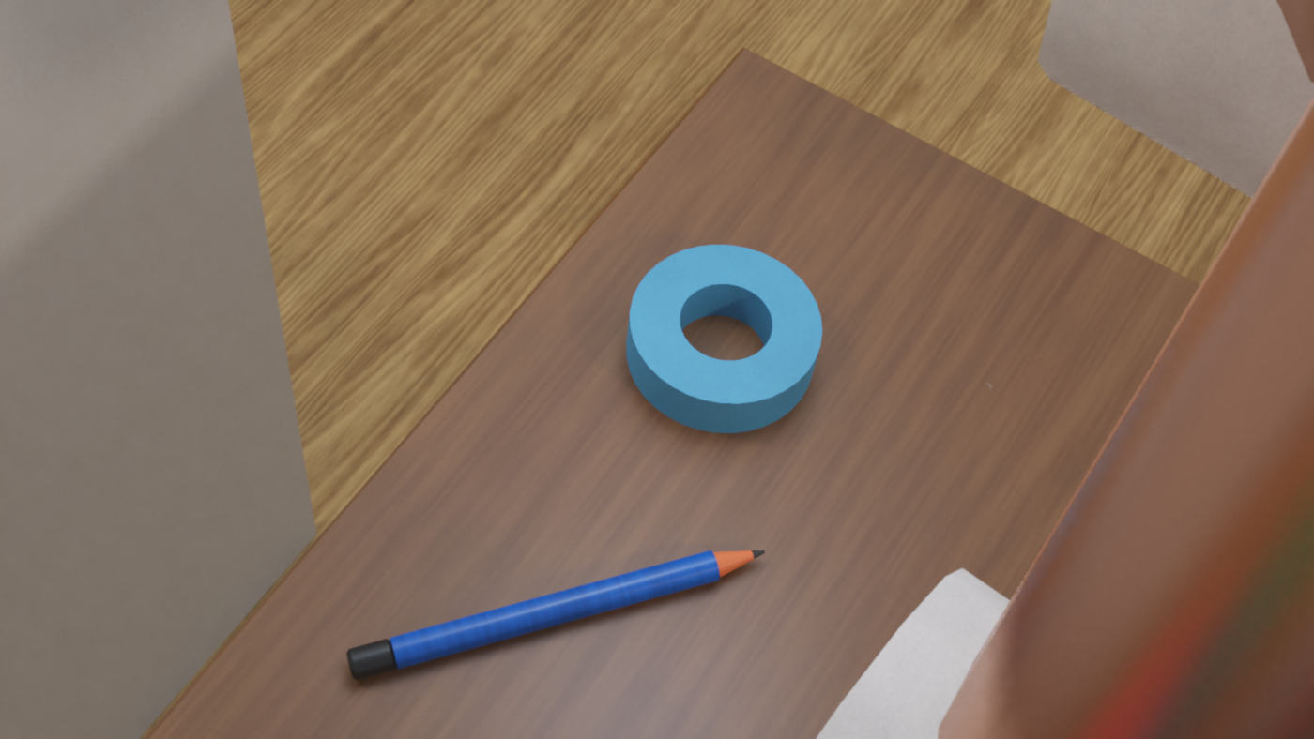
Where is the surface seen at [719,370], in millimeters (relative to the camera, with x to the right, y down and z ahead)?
(21, 0, 601)

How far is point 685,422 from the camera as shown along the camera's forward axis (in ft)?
1.998

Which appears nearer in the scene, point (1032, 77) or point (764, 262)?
point (764, 262)

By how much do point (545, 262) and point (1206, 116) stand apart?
1.232m

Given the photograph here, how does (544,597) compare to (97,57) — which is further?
(97,57)

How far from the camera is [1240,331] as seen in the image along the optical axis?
24.8cm

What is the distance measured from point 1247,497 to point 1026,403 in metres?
0.379

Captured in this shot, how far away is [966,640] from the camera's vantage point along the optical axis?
0.366 m

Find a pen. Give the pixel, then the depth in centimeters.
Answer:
(542,612), 55.7 centimeters

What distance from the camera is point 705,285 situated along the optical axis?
620 millimetres

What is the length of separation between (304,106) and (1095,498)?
1437mm

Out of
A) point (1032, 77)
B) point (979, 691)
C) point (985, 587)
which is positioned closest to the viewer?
point (979, 691)

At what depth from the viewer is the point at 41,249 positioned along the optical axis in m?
0.889

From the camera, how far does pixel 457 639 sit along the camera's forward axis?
0.551m

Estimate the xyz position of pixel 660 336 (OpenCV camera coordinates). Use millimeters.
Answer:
(1, -11, 607)

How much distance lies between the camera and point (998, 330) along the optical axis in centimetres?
64.3

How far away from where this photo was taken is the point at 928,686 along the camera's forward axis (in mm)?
357

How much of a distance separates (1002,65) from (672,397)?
48.51 inches
